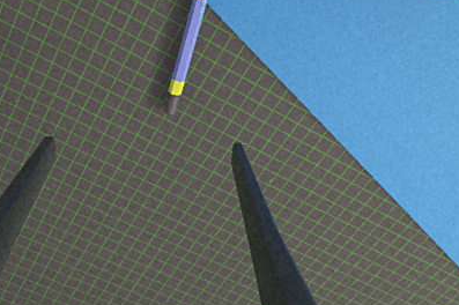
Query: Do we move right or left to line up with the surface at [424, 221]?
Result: right
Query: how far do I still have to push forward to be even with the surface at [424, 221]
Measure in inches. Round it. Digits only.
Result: 3
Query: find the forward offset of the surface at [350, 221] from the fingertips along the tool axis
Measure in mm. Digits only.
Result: 74
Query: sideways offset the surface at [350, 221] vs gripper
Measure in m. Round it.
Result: right 0.14
